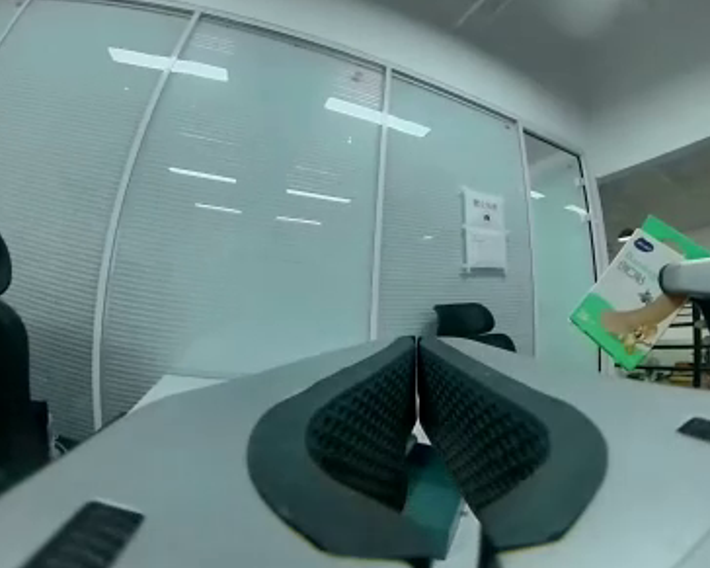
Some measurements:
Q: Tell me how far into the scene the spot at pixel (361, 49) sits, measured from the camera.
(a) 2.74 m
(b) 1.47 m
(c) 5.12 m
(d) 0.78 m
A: (b) 1.47 m
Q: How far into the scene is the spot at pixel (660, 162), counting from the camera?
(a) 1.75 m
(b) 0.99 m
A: (a) 1.75 m
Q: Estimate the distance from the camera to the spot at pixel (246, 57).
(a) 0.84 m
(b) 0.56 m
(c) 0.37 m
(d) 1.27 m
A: (d) 1.27 m
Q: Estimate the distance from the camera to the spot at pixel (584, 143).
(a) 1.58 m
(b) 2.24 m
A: (b) 2.24 m
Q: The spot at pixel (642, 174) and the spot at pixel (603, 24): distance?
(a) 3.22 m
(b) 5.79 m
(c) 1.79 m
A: (c) 1.79 m
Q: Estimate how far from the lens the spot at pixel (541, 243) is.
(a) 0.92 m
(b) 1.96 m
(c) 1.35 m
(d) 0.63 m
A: (b) 1.96 m
